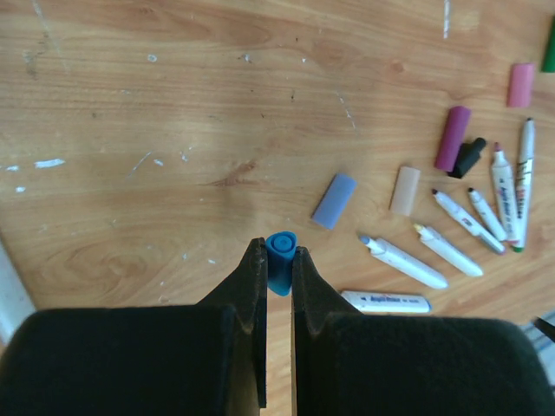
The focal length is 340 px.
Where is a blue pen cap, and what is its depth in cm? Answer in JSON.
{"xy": [280, 244], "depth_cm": 12.7}
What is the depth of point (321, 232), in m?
0.198
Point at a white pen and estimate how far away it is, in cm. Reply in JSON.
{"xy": [455, 211], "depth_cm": 24.7}
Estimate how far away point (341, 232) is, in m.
0.206
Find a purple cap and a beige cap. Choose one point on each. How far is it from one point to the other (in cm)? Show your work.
Purple cap: pixel (460, 114), depth ≈ 21.7 cm
Beige cap: pixel (409, 175), depth ≈ 21.0 cm
Offset in the image plane ≈ 5.4 cm
Depth offset = 21.7 − 21.0 = 0.7 cm
Total distance = √(offset in the image plane² + depth offset²) = √(5.4² + 0.7²) = 5.4 cm
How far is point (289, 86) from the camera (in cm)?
16.1
